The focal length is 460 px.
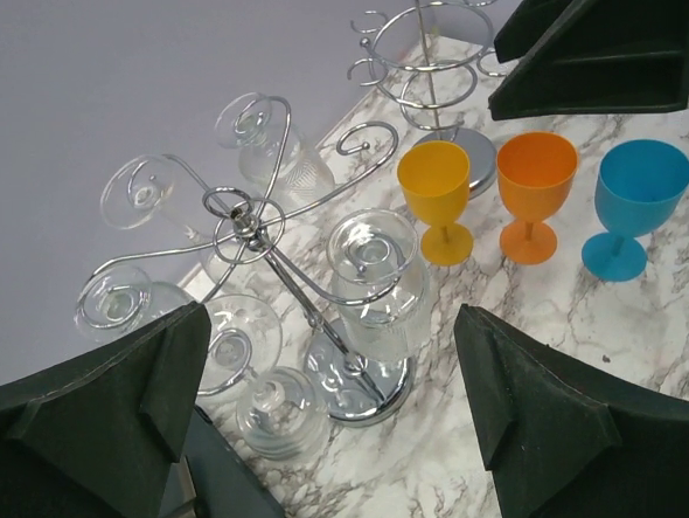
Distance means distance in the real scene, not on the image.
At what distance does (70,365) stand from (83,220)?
59.3cm

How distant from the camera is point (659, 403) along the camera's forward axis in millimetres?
70

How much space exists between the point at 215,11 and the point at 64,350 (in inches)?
20.68

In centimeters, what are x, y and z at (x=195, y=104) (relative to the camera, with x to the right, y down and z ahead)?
(-21.0, -21.7, 64.6)

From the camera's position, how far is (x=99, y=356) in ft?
0.325

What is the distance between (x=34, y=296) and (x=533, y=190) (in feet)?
2.077

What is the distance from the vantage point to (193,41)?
1.971 ft

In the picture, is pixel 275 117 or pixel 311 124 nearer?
pixel 275 117

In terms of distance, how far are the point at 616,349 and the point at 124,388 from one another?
56.8 cm

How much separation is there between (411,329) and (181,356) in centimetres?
20.0

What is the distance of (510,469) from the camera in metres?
0.101

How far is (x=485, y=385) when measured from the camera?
119 millimetres

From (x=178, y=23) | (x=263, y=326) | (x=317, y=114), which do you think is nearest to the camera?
(x=263, y=326)

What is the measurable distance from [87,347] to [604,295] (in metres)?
0.736

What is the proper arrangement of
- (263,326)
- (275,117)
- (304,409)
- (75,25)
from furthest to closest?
(75,25), (275,117), (304,409), (263,326)

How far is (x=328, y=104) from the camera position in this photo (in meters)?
0.834

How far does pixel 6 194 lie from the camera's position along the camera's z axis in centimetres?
52.7

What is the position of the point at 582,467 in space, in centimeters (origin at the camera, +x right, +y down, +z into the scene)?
(3.7, 3.2, 6.9)

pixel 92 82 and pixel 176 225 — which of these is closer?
pixel 92 82

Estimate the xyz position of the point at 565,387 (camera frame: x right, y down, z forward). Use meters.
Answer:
(0.039, 0.023, 0.080)

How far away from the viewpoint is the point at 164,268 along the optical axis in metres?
0.738

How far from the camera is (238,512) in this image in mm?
502

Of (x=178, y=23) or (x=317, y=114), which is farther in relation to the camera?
(x=317, y=114)
